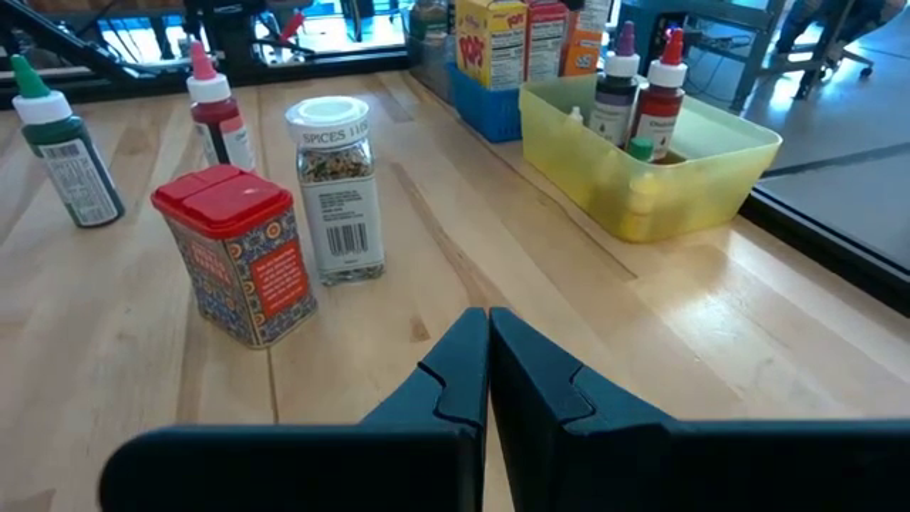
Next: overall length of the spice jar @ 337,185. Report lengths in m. 0.112
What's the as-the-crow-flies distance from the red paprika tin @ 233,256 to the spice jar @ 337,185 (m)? 0.068
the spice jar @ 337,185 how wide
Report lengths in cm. 4.1
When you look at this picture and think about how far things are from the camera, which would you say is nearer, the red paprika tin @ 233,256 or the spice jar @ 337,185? red paprika tin
